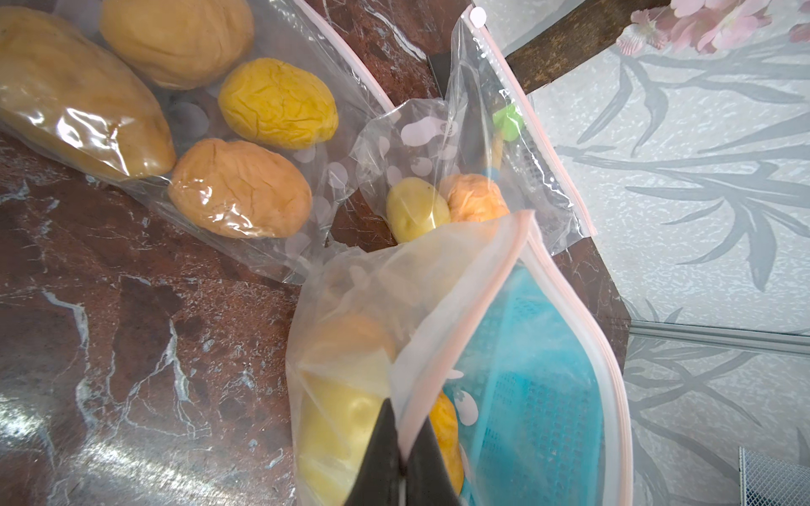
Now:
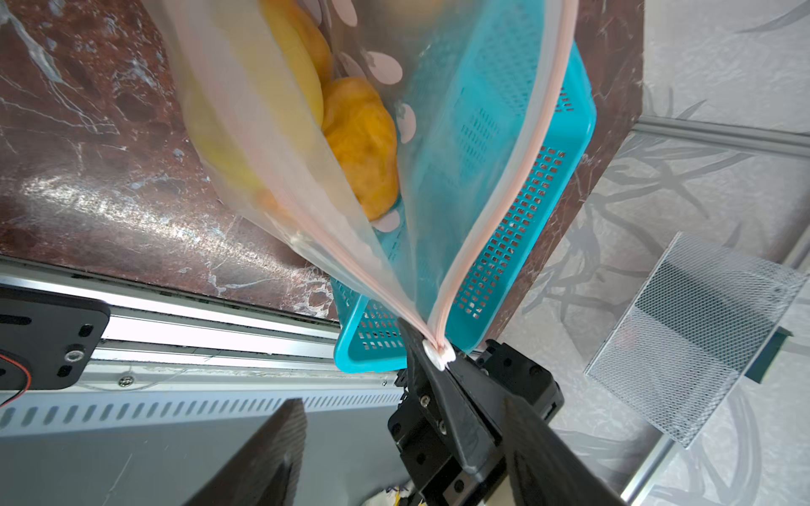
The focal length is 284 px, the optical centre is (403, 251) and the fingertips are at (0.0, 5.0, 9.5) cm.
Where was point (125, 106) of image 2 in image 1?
[225, 409]
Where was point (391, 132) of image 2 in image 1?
[454, 419]
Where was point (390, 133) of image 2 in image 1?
[453, 421]
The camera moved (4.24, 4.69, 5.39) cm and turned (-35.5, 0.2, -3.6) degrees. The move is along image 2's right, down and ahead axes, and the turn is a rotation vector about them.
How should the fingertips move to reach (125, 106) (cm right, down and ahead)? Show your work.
In image 1: (225, 409)
Lens distortion: small
Without the rotation = (225, 409) rotated by (35.5, -0.2, 3.6) degrees = (240, 209)
Parallax in x = 240 − 125 = 115 px
Pixels from centre = 240 − 403 = -163 px
Depth = (focal length × move right − pixels from centre × move ahead) ÷ parallax = (284 × 4.24 − (-163) × 5.39) ÷ 115 = (1204.16 − (-878.57)) ÷ 115 = 2082.73 ÷ 115 = 18.1 cm
Right of the camera ≈ -17.8 cm
Down from the camera ≈ -8.7 cm
Offset = (right, down, depth) − fingertips = (-17.8, -8.7, 18.1) − (0.0, 5.0, 9.5) = (-17.8, -13.7, 8.6) cm
Between the fingers? no
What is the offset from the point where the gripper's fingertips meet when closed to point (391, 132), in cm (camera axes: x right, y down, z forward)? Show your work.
In image 1: (454, 419)
Lens distortion: small, but non-square pixels can throw off triangulation
Estimated depth ≈ 19.2 cm
Right of the camera ≈ -0.8 cm
Down from the camera ≈ -7.5 cm
Offset = (right, down, depth) − fingertips = (-0.8, -7.5, 19.2) − (0.0, 5.0, 9.5) = (-0.8, -12.5, 9.7) cm
Between the fingers? no
